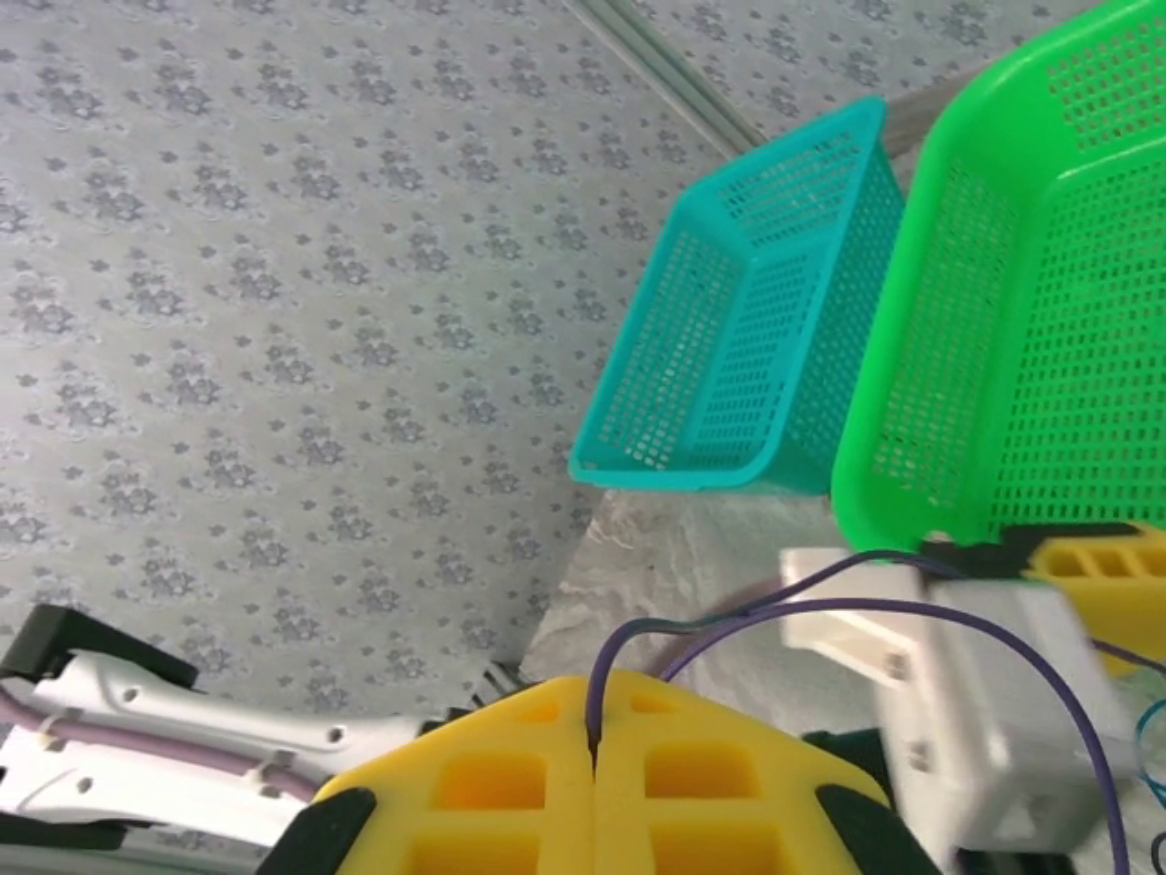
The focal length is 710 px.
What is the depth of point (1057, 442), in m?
0.43
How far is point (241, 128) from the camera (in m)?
0.66
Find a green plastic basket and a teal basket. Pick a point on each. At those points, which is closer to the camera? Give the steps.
Green plastic basket: at (1010, 405), depth ~ 46.2 cm
Teal basket: at (726, 387), depth ~ 71.8 cm
Depths: 46.2 < 71.8
Closer: green plastic basket
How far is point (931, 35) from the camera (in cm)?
66.4
